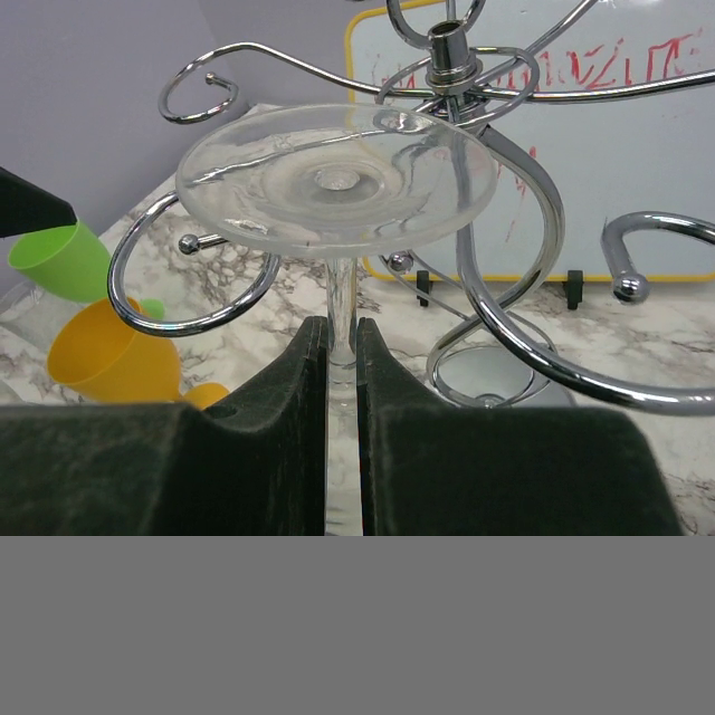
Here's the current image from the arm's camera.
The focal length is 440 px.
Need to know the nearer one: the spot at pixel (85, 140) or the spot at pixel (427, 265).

the spot at pixel (427, 265)

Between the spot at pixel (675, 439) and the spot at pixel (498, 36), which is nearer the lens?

the spot at pixel (675, 439)

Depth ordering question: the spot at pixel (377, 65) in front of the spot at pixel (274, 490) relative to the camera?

no

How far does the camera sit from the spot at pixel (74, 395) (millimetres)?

539 mm

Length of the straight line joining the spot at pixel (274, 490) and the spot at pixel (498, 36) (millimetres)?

448 mm

